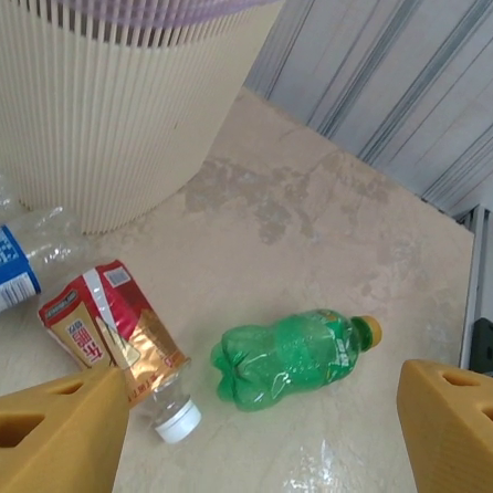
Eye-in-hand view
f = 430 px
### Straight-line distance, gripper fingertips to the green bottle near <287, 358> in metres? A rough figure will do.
About 0.23m

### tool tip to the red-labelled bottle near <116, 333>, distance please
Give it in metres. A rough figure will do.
About 0.21m

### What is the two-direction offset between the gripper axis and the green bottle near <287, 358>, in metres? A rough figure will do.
0.02m right, then 0.15m down

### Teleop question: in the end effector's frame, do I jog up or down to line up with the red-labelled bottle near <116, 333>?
Down

